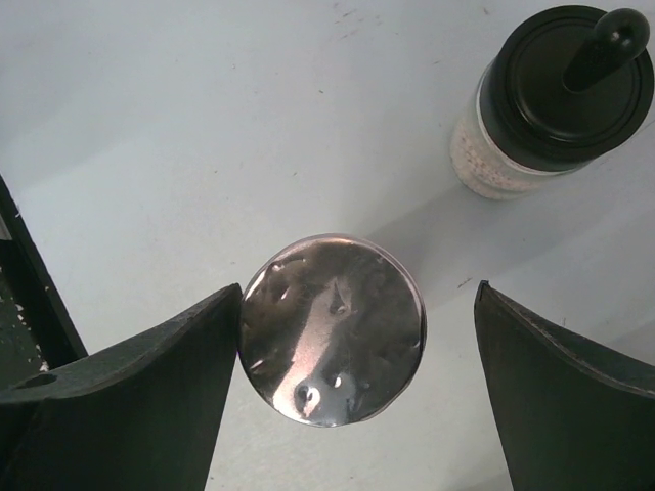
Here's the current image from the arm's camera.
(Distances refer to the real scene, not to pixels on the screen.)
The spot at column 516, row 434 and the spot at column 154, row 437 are 0.084 meters apart.
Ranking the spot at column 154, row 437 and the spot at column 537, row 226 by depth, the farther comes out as the spot at column 537, row 226.
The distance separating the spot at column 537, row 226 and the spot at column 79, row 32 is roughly 0.330 meters.
